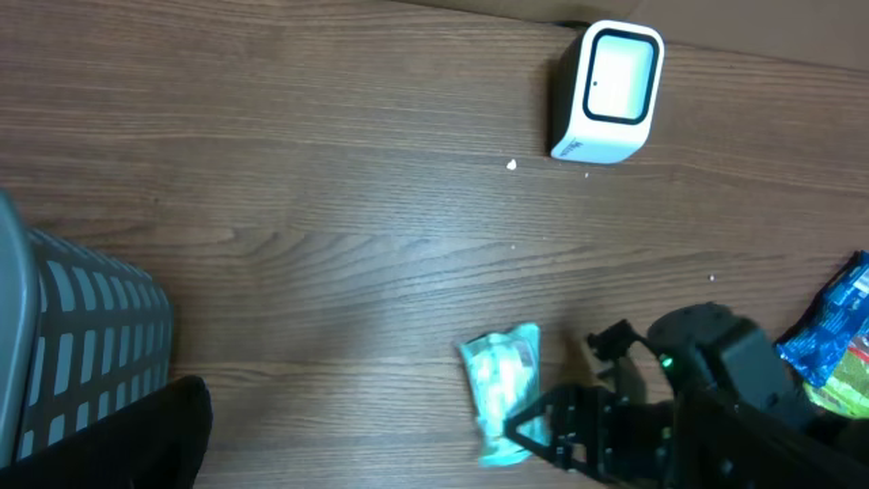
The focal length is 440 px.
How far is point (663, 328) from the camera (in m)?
0.32
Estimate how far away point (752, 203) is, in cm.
54.3
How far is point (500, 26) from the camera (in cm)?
49.7
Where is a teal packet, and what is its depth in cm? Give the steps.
Location: (498, 355)
Endpoints: (473, 402), (538, 390)
Apparent span = √((538 - 473)² + (402 - 390)²) = 66 px
Physical span ≈ 6.5 cm
Depth = focal length × physical span / apparent span = 440 × 6.5 / 66 = 43.3 cm
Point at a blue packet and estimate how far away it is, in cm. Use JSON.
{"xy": [812, 351], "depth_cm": 50.9}
